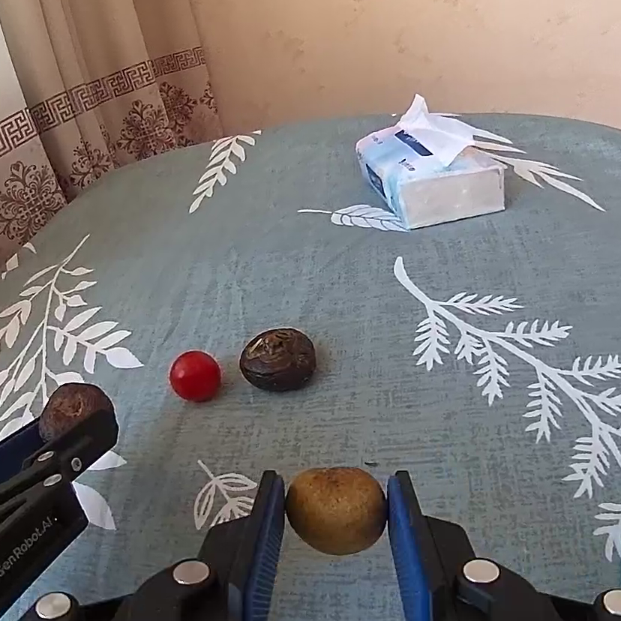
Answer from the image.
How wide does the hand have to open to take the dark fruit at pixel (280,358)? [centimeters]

~4.2 cm

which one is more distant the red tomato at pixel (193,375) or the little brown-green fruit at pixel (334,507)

The red tomato

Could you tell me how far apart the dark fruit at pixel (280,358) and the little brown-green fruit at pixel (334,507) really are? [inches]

~5.7 in

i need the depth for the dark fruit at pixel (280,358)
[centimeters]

~24.6 cm

